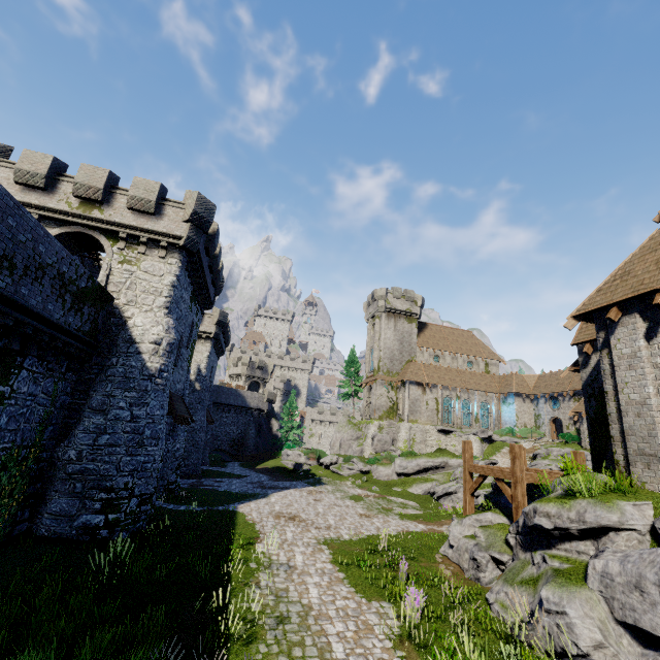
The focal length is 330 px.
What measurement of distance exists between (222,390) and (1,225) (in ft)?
146

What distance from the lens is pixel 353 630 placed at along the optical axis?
27.7 ft

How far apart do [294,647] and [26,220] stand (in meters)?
13.5

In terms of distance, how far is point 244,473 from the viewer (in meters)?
36.2

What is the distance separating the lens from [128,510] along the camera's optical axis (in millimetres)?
14039

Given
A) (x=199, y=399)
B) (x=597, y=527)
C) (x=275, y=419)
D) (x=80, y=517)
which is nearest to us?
(x=597, y=527)

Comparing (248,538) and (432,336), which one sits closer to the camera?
(248,538)

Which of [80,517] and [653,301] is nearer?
[653,301]

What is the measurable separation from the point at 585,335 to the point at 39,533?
2460 centimetres

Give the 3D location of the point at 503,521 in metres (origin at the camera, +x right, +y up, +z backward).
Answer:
(7.13, -7.85, -13.55)

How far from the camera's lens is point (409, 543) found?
15969 millimetres

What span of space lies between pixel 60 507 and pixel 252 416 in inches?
1636

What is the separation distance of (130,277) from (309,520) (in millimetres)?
16140

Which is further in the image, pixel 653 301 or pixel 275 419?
pixel 275 419

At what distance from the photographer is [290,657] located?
284 inches

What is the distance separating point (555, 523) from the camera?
9164mm

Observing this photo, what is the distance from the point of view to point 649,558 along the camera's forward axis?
7059 millimetres

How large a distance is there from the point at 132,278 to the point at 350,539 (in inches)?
663

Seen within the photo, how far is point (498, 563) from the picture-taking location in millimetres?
12000

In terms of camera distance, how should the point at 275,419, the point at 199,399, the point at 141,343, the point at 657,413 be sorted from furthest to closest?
the point at 275,419 → the point at 199,399 → the point at 141,343 → the point at 657,413

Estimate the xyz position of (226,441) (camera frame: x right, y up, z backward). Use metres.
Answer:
(-15.92, -17.19, -50.69)

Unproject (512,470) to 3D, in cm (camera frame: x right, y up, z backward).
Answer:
(704, -544, -1276)

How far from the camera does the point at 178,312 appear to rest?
19.0 meters
